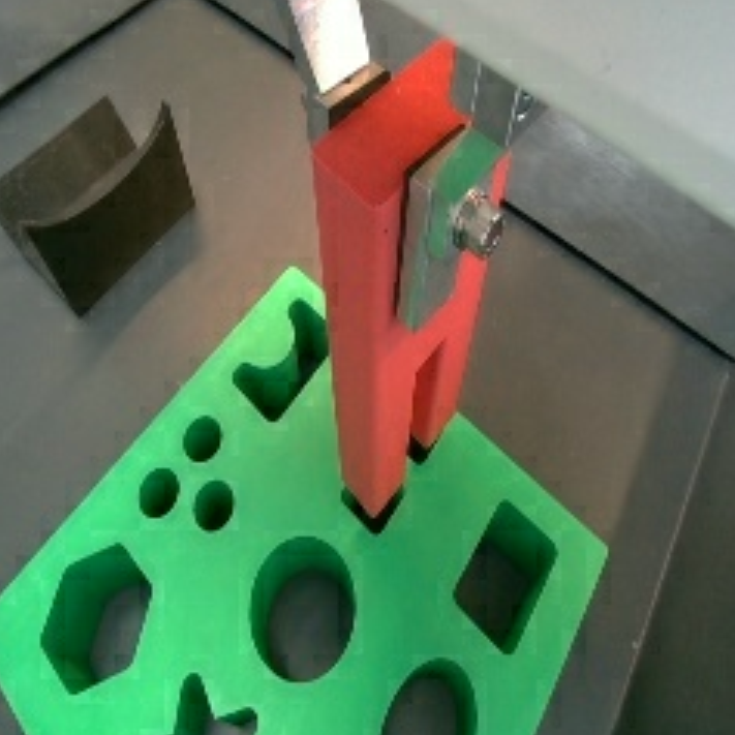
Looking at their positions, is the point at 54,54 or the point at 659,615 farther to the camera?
the point at 54,54

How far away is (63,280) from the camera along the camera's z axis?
34.2 centimetres

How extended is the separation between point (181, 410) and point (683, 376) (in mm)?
351

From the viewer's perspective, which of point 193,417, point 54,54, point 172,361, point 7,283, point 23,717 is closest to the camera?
point 23,717

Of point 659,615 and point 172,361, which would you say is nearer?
point 659,615

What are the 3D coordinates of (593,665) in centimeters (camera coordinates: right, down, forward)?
(12.9, 12.8, 28.0)

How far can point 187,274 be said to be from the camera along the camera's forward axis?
0.387 metres

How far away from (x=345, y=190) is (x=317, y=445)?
17.1 centimetres

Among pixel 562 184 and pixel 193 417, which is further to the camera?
pixel 562 184

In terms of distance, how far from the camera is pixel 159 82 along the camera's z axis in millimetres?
484

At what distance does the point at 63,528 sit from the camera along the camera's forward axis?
0.829 ft

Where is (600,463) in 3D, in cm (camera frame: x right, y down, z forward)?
(15.7, 4.9, 33.1)

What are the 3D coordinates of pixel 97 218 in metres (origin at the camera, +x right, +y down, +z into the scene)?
(-0.196, -0.081, 0.344)

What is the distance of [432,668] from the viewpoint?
25.1 cm

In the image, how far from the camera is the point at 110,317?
0.368m

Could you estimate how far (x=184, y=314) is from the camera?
1.218 ft

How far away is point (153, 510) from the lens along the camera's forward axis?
27.7 centimetres

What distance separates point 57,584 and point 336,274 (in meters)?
0.206

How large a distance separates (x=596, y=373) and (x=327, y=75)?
300 mm

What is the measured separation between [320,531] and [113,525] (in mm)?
111

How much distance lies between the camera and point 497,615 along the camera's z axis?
0.945ft

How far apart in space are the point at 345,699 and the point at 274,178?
12.91 inches

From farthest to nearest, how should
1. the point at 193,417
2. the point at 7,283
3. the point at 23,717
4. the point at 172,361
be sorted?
1. the point at 7,283
2. the point at 172,361
3. the point at 193,417
4. the point at 23,717
